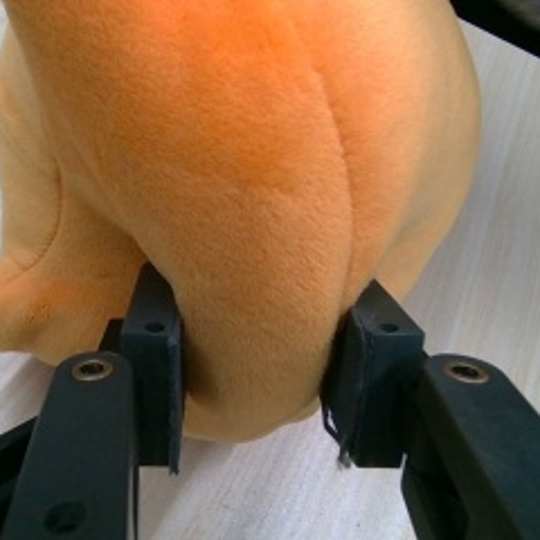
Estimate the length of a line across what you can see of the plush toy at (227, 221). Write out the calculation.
Actual size ≈ 10.5 cm
Endpoints: (3, 221), (453, 221)
Size in the image = 453 - 3 = 450 px
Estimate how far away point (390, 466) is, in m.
0.08
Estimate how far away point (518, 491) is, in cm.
5.0
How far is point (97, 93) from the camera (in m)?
0.07
